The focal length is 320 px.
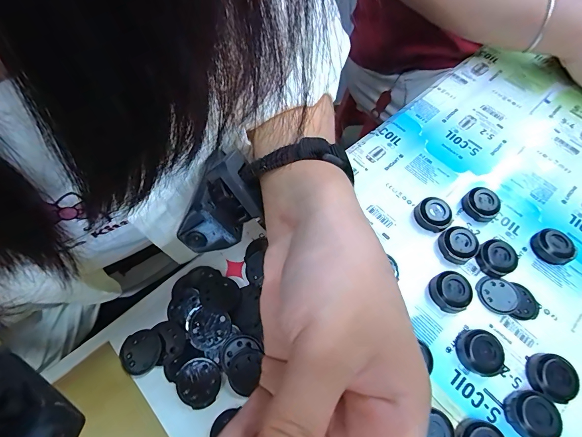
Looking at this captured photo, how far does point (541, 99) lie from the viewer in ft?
1.221

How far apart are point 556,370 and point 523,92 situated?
307 mm

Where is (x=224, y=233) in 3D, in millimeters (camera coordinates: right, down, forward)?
(-36, 8, 172)

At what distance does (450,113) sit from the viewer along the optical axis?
14.00 inches

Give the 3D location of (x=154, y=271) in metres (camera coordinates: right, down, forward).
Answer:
(-0.127, 0.049, 0.299)

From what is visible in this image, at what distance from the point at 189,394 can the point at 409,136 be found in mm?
307

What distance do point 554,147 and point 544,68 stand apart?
130mm

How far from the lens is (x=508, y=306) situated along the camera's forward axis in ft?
0.831

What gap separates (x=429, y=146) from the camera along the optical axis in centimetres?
33.1

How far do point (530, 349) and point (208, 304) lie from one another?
0.799 feet

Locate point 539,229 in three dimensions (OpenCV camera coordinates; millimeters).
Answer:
(221, 10, 286)

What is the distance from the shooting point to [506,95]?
36.8 cm

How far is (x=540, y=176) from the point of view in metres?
0.320

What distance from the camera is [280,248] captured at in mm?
134

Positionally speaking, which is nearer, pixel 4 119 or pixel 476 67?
pixel 4 119

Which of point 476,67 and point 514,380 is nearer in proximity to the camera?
point 514,380

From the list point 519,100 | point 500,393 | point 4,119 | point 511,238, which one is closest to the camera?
point 4,119

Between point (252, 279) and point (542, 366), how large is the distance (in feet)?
0.719

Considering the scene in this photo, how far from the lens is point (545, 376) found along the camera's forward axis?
0.223 m

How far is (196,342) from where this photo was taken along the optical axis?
230mm

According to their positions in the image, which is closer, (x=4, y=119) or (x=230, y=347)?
(x=4, y=119)

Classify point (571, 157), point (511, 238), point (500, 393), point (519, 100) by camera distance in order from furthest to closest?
point (519, 100)
point (571, 157)
point (511, 238)
point (500, 393)

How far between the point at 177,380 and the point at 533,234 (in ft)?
1.038
